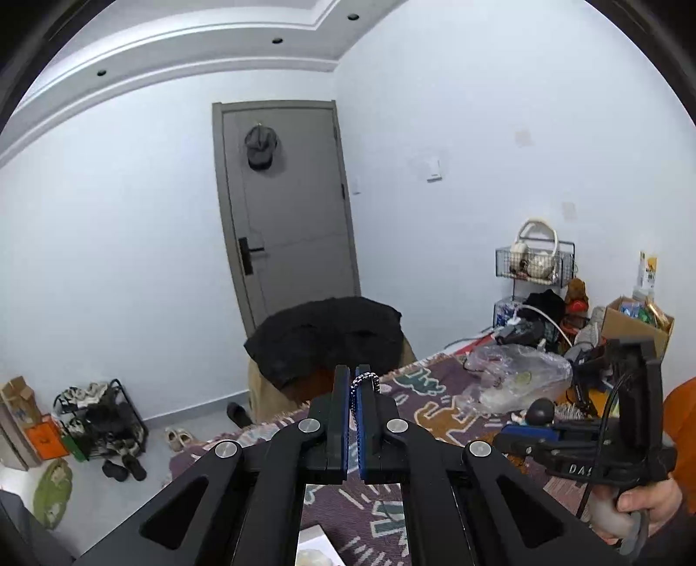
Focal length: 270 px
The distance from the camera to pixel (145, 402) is 4.5 feet.
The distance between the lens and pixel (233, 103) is 4.1 feet.
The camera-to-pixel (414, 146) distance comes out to 3.7 feet.
